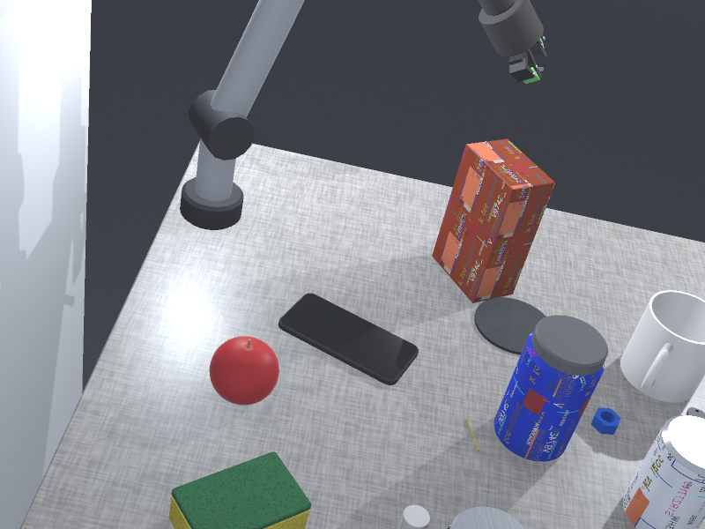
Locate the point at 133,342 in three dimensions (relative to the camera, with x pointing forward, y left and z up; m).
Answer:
(0.993, 0.228, -0.081)

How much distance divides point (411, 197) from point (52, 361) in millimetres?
605

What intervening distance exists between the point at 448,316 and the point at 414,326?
0.05 m

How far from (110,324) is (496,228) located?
1391mm

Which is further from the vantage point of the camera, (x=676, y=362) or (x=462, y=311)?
(x=462, y=311)

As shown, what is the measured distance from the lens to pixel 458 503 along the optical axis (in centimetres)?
90.7

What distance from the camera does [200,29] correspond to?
11.686 feet

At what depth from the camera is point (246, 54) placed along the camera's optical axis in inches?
41.65

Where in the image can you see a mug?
(664,352)

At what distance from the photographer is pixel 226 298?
3.526ft

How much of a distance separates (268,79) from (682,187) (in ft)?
4.90

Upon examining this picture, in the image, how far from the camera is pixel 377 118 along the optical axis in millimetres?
3284

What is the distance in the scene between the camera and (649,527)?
0.91 m

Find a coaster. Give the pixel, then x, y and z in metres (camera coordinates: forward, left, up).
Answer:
(507, 323), at (1.129, -0.183, -0.070)

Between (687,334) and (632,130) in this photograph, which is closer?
(687,334)

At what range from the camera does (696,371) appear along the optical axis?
105.3 centimetres

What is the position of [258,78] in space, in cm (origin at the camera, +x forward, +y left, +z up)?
(107.4, 10.6, 20.9)

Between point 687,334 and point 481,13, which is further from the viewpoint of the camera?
point 481,13

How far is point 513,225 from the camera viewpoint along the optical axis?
43.01 inches
